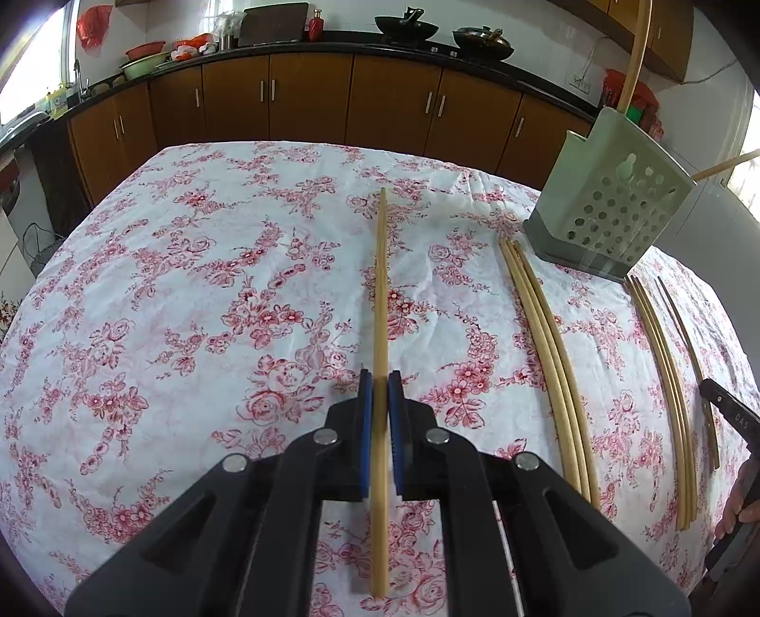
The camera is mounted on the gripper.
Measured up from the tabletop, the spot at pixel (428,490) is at 1.8 inches.
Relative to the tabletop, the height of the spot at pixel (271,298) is 0.0 inches.
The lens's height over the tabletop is 4.8 inches.
